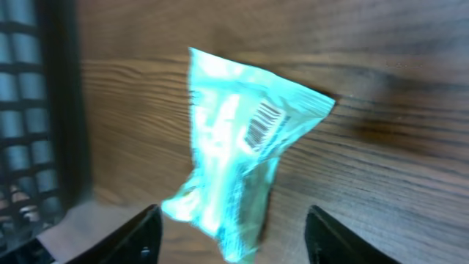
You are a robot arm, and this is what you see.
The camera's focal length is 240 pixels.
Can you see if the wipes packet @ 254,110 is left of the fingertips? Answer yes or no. no
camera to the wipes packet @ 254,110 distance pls 12.5 cm
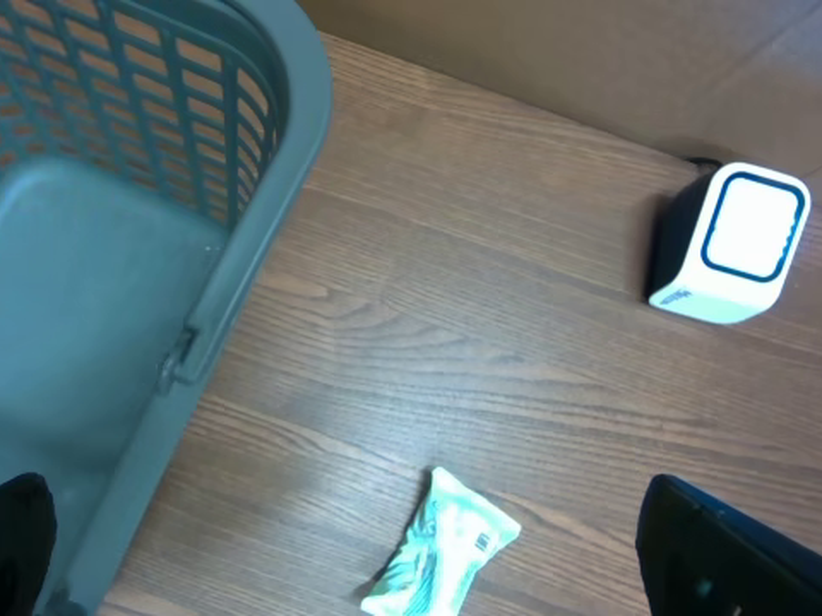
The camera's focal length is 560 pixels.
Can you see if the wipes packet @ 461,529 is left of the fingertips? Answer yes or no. no
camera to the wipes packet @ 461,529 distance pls 43.8 cm
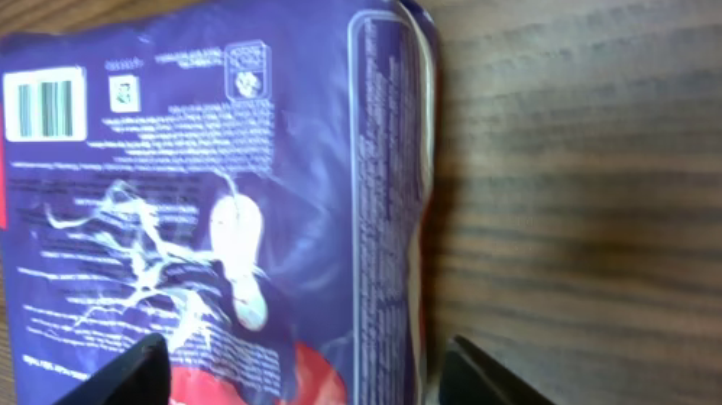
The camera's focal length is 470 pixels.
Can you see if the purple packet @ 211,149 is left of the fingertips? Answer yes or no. yes
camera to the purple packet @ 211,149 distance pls 11.1 cm
